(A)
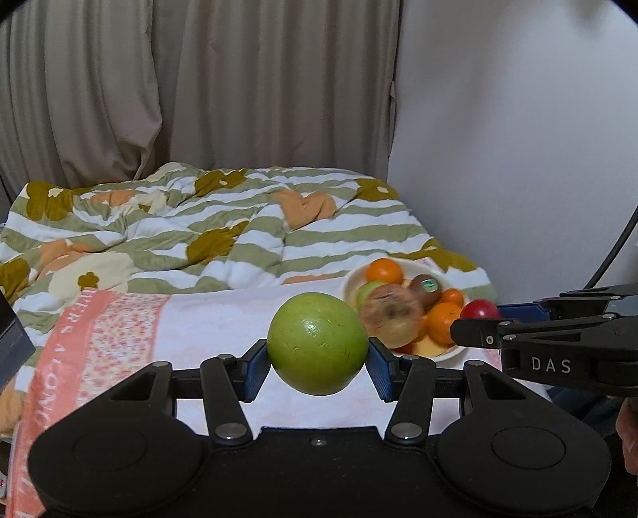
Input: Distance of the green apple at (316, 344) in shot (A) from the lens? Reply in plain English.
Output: The image puts the green apple at (316, 344) in shot (A) at a depth of 12.4 centimetres.
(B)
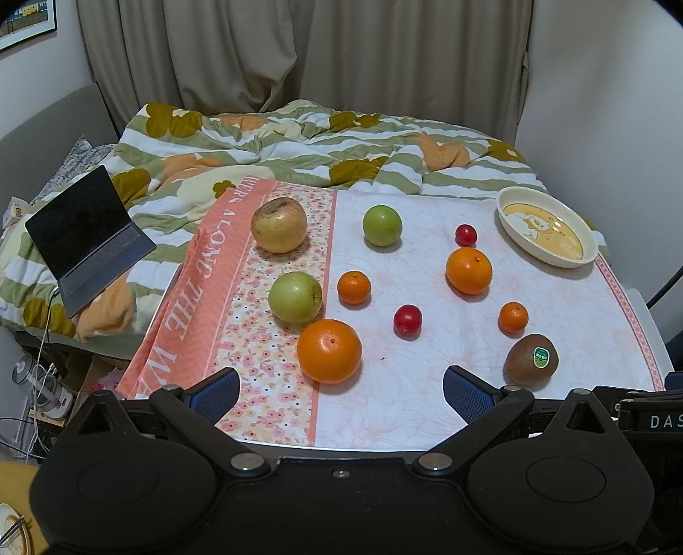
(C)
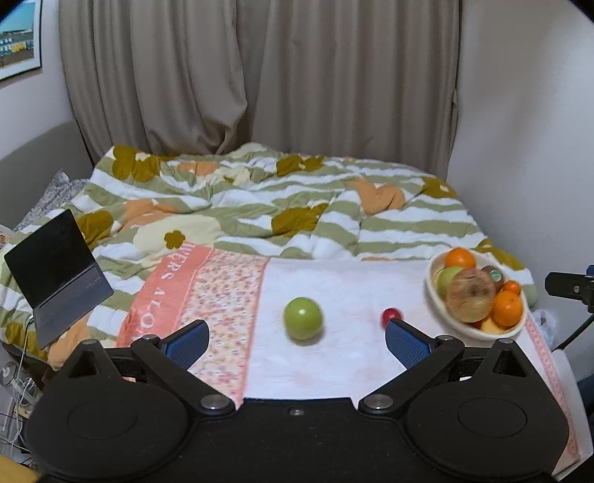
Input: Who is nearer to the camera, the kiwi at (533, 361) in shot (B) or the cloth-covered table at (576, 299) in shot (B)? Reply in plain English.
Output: Of the kiwi at (533, 361) in shot (B) and the cloth-covered table at (576, 299) in shot (B), nearest the camera position is the kiwi.
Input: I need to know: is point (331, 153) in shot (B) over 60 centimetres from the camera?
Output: yes
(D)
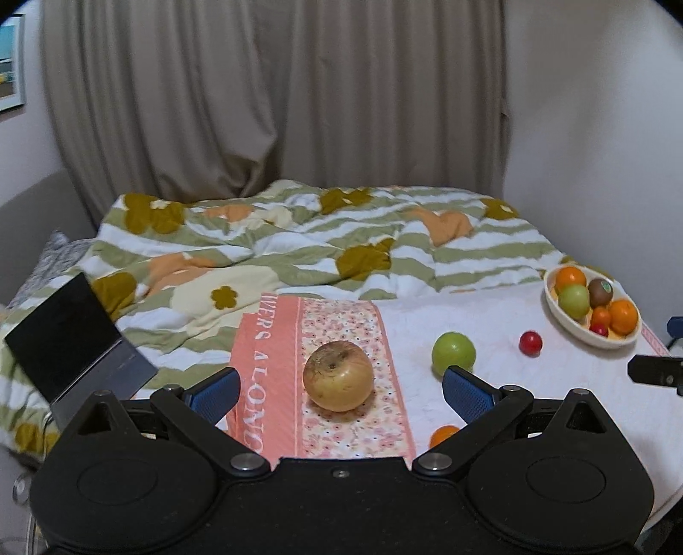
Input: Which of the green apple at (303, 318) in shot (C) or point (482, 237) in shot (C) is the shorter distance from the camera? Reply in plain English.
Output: In the depth comparison of the green apple at (303, 318) in shot (C) and point (482, 237) in shot (C), the closer one is the green apple at (303, 318) in shot (C).
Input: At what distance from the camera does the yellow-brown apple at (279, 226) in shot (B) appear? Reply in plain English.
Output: The yellow-brown apple at (279, 226) in shot (B) lies at roughly 36.6 centimetres from the camera.
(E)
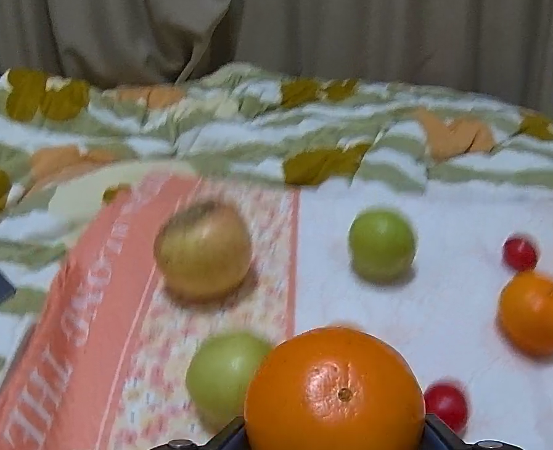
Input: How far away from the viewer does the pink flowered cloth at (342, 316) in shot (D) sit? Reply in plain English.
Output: Relative to the camera, the pink flowered cloth at (342, 316) in shot (D) sits at a depth of 44.7 centimetres.
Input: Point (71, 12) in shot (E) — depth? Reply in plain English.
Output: Judging by eye, point (71, 12) in shot (E) is 125.8 centimetres from the camera.
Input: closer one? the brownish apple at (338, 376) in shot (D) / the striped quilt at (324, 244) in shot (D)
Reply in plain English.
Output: For the brownish apple at (338, 376) in shot (D) versus the striped quilt at (324, 244) in shot (D), closer to the camera is the brownish apple.
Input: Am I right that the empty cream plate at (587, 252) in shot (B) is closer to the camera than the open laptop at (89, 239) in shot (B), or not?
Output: yes
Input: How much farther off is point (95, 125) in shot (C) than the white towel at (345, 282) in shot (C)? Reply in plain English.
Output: With the white towel at (345, 282) in shot (C) set to zero depth, point (95, 125) in shot (C) sits at 71.5 centimetres.
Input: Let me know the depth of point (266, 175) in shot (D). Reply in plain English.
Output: From where the picture was taken, point (266, 175) in shot (D) is about 135.8 centimetres away.
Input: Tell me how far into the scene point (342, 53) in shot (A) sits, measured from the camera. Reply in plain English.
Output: Point (342, 53) in shot (A) appears at a camera distance of 111.8 centimetres.
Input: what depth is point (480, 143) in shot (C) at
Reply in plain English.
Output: Point (480, 143) in shot (C) sits 100.1 centimetres from the camera.
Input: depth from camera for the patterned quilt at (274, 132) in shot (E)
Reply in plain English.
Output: The camera sees the patterned quilt at (274, 132) in shot (E) at a depth of 105.6 centimetres.
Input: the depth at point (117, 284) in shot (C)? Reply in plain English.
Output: The estimated depth of point (117, 284) in shot (C) from the camera is 67.6 centimetres.
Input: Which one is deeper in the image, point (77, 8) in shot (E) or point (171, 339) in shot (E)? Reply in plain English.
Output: Comparing how far point (171, 339) in shot (E) and point (77, 8) in shot (E) are from the camera, the farther is point (77, 8) in shot (E).
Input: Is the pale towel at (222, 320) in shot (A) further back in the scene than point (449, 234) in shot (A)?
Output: no
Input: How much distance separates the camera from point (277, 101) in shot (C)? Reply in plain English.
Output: Point (277, 101) in shot (C) lies at roughly 125.3 centimetres from the camera.
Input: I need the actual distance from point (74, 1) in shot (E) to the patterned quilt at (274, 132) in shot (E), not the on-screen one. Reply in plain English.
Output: The real-world distance between point (74, 1) in shot (E) and the patterned quilt at (274, 132) in shot (E) is approximately 84.6 centimetres.
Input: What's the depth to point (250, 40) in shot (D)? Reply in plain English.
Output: Point (250, 40) in shot (D) has a depth from the camera of 90.2 centimetres.
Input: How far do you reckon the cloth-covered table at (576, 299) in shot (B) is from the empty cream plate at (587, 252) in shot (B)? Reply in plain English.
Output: The cloth-covered table at (576, 299) in shot (B) and the empty cream plate at (587, 252) in shot (B) sit about 11.8 centimetres from each other.
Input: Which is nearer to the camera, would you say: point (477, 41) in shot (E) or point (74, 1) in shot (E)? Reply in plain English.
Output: Of the two, point (477, 41) in shot (E) and point (74, 1) in shot (E), the one nearest the camera is point (74, 1) in shot (E).
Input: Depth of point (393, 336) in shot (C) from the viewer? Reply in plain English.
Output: The estimated depth of point (393, 336) in shot (C) from the camera is 13.2 centimetres.
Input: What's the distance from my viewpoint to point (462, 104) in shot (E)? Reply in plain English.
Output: The camera sees point (462, 104) in shot (E) at a depth of 125.6 centimetres.
